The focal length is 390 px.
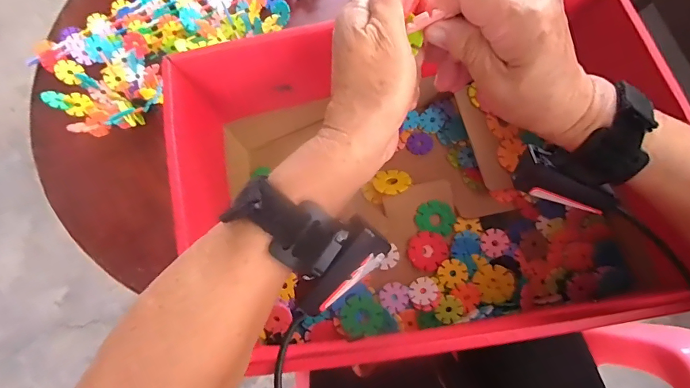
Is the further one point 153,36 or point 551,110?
point 153,36

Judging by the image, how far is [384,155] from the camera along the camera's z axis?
0.236 metres

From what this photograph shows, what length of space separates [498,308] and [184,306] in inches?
12.49

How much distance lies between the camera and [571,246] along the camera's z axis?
41.8 cm

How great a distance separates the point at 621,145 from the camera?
0.738ft

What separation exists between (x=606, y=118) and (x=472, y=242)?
226mm

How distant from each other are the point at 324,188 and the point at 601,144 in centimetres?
17.0

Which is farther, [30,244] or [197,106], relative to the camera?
[30,244]

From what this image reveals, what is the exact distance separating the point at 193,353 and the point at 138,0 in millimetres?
609

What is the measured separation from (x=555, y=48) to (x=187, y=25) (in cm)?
48.2

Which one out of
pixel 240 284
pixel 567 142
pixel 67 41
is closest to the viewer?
pixel 240 284

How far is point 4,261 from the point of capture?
1.059 m

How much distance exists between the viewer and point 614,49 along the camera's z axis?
12.96 inches

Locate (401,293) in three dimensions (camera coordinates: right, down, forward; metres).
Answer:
(0.062, 0.108, 0.420)

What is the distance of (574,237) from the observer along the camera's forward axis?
41.8cm

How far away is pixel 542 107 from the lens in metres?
0.222

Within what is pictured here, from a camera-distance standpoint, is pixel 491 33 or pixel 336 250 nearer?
pixel 491 33

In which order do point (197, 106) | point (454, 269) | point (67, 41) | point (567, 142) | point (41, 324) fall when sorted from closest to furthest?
point (567, 142) < point (197, 106) < point (454, 269) < point (67, 41) < point (41, 324)

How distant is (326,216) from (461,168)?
28.4 cm

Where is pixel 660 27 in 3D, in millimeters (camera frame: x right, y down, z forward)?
(723, -380, 864)

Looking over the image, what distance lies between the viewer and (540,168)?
0.916 ft

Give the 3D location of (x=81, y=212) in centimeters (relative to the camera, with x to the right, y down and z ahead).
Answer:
(-32.5, 2.4, 50.7)

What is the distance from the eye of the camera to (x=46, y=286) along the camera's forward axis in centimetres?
101.9
